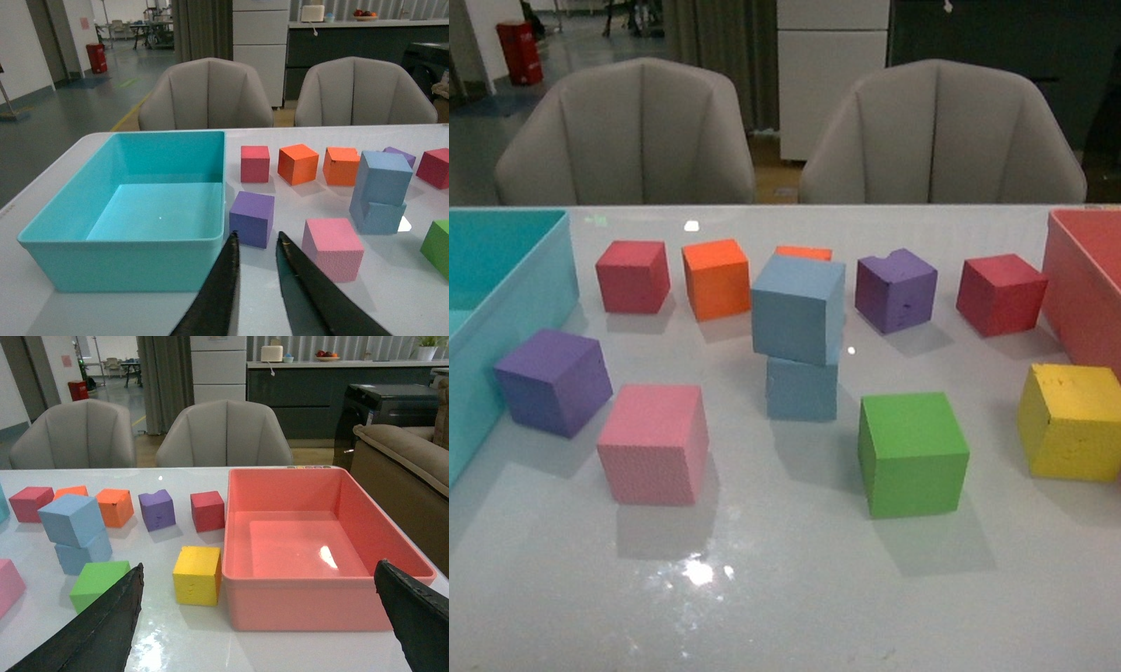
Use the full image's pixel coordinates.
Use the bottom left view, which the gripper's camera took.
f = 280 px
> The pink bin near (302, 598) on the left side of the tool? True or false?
False
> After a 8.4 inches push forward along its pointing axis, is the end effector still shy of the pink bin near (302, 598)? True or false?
False
